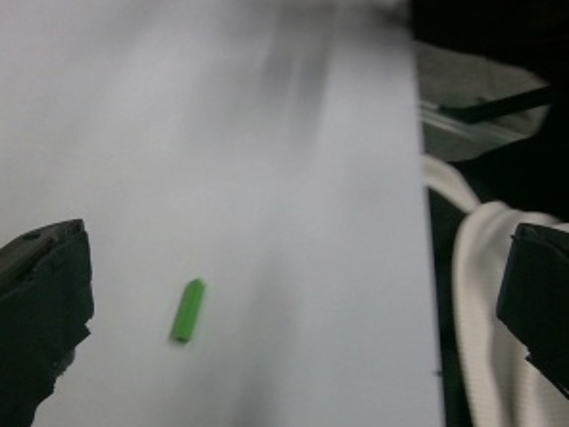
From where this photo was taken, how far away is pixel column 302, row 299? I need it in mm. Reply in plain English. 181 millimetres or so.
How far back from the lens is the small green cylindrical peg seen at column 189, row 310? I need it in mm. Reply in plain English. 160 millimetres.
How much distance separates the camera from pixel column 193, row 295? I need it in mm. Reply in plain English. That's 163 millimetres.
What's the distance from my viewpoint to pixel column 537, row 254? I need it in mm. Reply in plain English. I'd say 83 millimetres.
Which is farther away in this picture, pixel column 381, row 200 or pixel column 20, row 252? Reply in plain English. The farther one is pixel column 381, row 200.
